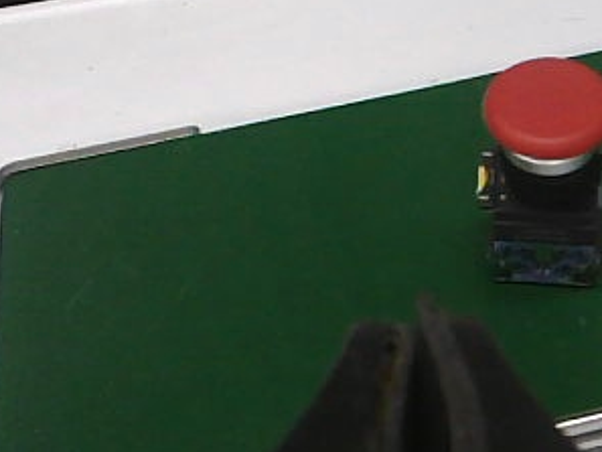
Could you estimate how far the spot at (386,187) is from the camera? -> Maybe 36.4 centimeters.
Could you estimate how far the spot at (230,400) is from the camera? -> Maybe 32.3 centimeters.
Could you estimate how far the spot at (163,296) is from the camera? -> Maybe 35.1 centimeters.
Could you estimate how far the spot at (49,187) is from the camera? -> Maybe 38.8 centimeters.
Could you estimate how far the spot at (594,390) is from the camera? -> Maybe 30.4 centimeters.
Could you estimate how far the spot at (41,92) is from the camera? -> Maybe 51.7 centimeters.
